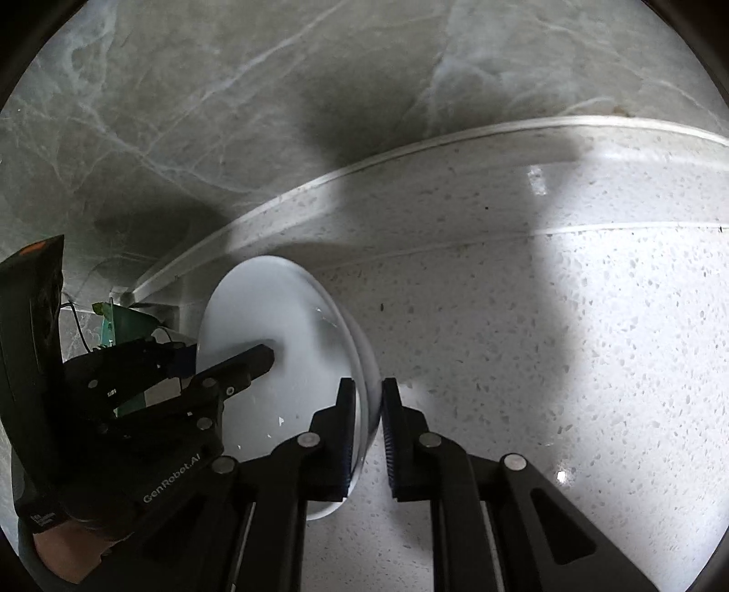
Which is closest to the camera between the spot at pixel (x=376, y=281) and the spot at pixel (x=505, y=343)?
the spot at pixel (x=505, y=343)
Which is closest to the camera between the spot at pixel (x=394, y=261) and the spot at pixel (x=466, y=359)?
the spot at pixel (x=466, y=359)
Which is closest to the camera between the spot at pixel (x=402, y=261) and the spot at pixel (x=507, y=535)?
the spot at pixel (x=507, y=535)
Please compute the straight-line distance between the spot at pixel (x=505, y=343) and the spot at pixel (x=376, y=281). Roughly is fine. Say it as you would aloud.
seven centimetres
Estimate, in the real 3D scene, the distance from the spot at pixel (x=507, y=535) to the spot at pixel (x=394, y=261). Roughly is fine. Say it as you would aloud.
thirteen centimetres
how far is it the spot at pixel (x=402, y=261) to the spot at pixel (x=418, y=408)
Roughly is fine. Say it as you would aloud.
seven centimetres
Guess how far the spot at pixel (x=418, y=408) is from the lens. Roughly is fine. Say it as you would aloud.
thirteen centimetres
